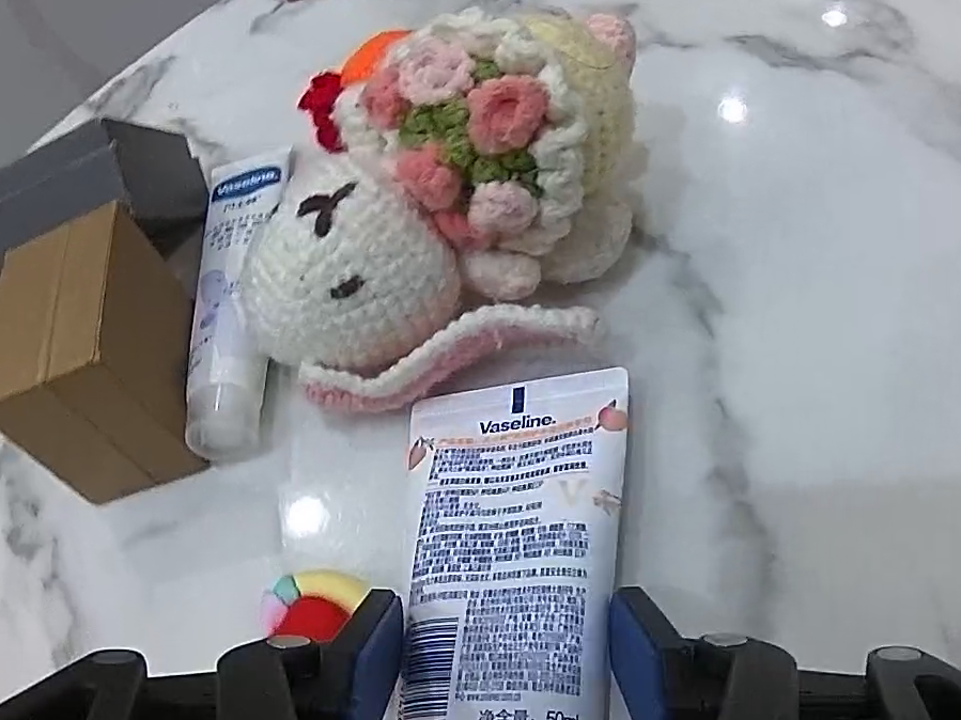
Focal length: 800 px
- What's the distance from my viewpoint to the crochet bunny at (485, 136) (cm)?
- 16.2 centimetres
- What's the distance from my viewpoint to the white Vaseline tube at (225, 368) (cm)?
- 20.4 centimetres
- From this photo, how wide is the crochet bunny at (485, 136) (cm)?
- 9.0 centimetres
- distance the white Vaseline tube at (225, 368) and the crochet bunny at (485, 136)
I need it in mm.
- 94 millimetres
